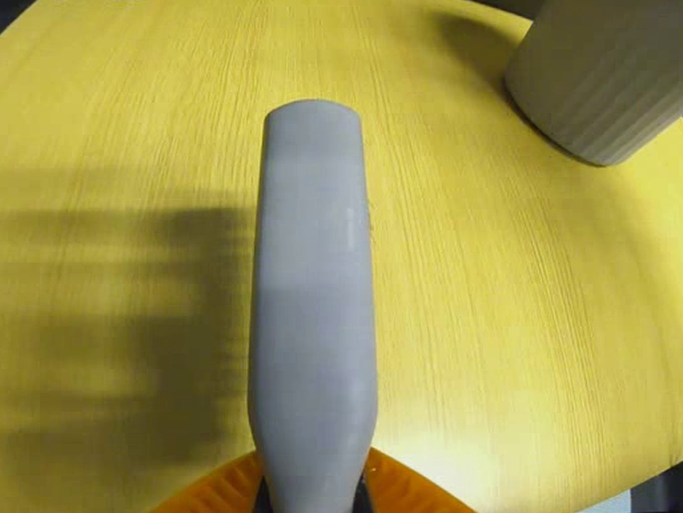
1. Can you tell how far the desk at x=64, y=305 is from the camera? Round it.
7 in
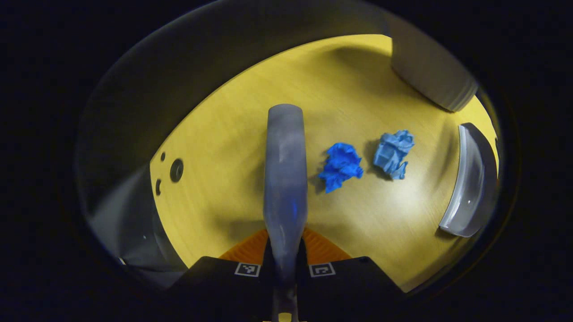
2. Can you tell how far the dark blue paper wad at x=341, y=165 is from the camera? Round it.
5 in
